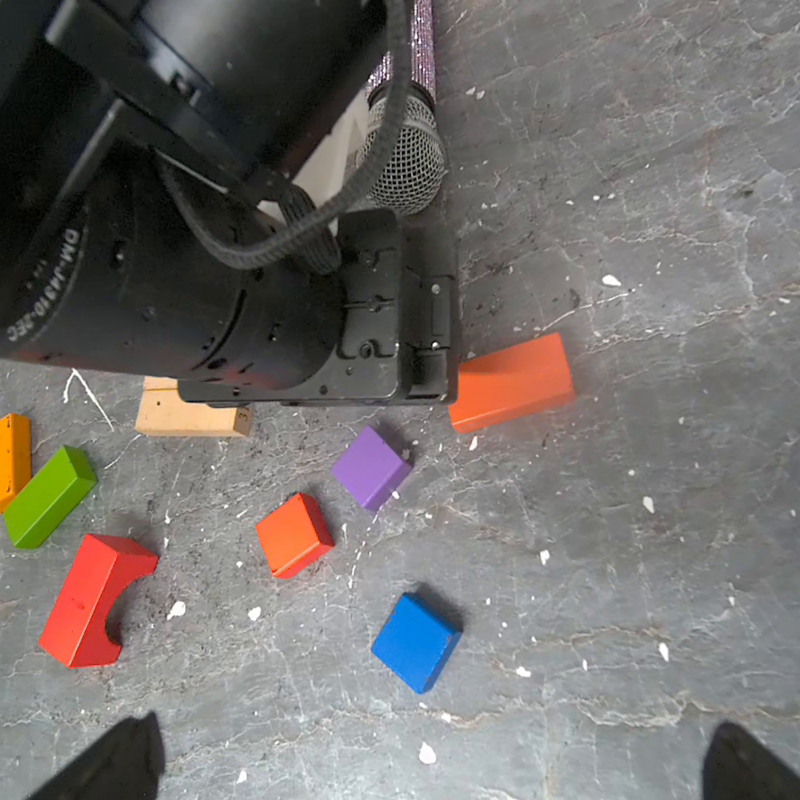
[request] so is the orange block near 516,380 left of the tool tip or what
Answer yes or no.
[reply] no
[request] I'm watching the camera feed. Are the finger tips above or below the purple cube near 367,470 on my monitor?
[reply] below
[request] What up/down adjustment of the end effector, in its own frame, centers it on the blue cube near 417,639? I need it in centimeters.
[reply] down: 10cm
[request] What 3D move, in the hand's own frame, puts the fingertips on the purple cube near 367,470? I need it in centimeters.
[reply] left: 3cm / down: 6cm / forward: 18cm
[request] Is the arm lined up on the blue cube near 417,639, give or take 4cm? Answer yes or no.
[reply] no
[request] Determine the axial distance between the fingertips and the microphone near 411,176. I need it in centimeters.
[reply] 26cm
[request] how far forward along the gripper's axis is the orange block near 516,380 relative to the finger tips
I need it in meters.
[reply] 0.18m
